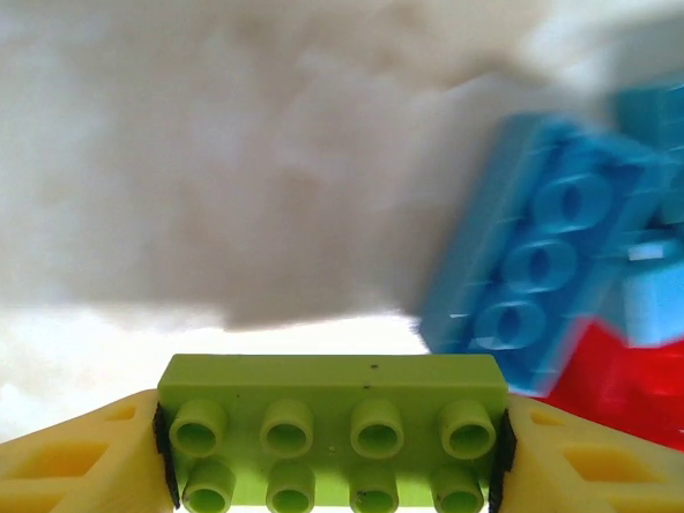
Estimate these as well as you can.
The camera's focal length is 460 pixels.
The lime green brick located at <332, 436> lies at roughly 3.2 inches from the camera.
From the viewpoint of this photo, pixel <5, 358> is 4.8 inches away.
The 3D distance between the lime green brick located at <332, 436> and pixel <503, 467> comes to 1.2 inches.
